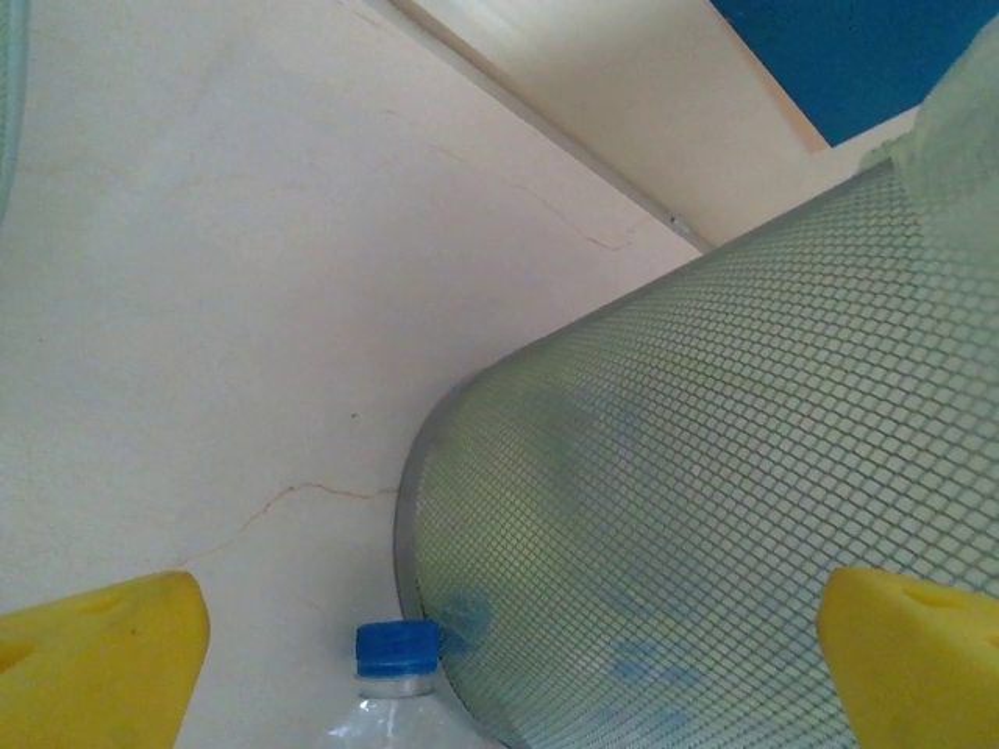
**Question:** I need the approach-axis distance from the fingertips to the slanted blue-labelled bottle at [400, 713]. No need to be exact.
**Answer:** 10 cm

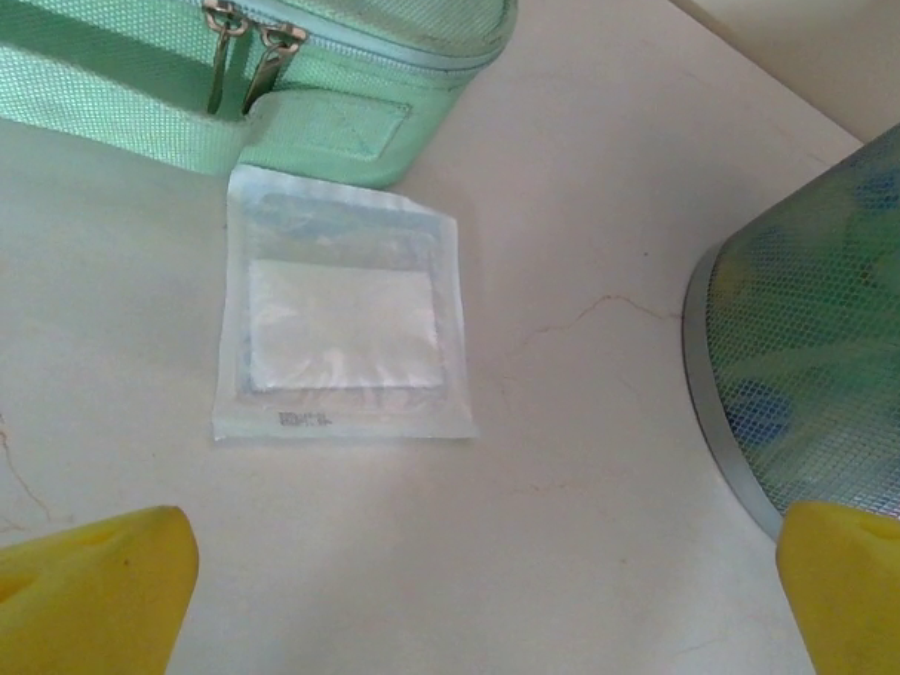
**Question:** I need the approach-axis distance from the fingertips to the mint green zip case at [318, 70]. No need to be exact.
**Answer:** 13 cm

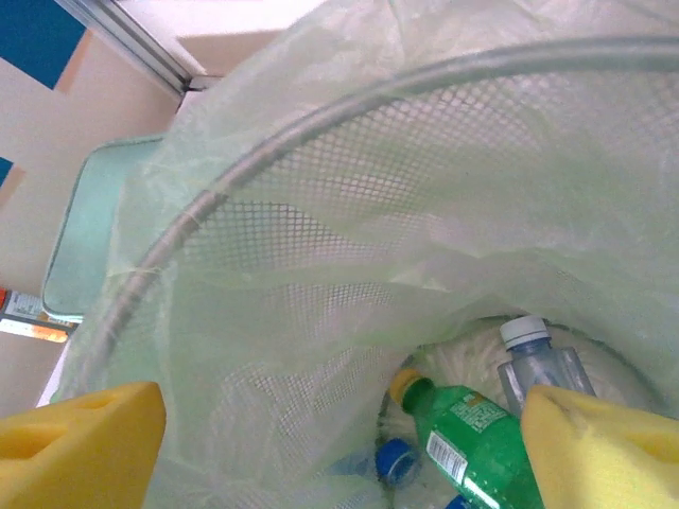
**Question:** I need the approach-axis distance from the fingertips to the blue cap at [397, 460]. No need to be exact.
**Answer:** 16 cm

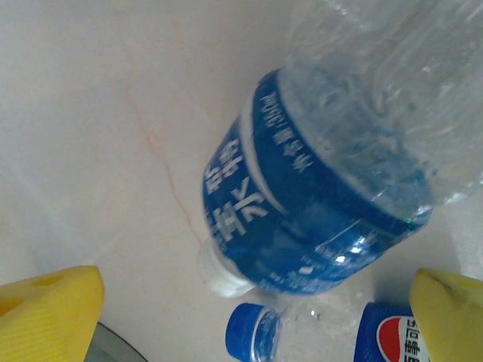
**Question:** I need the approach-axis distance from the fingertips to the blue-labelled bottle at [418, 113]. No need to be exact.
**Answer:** 4 cm

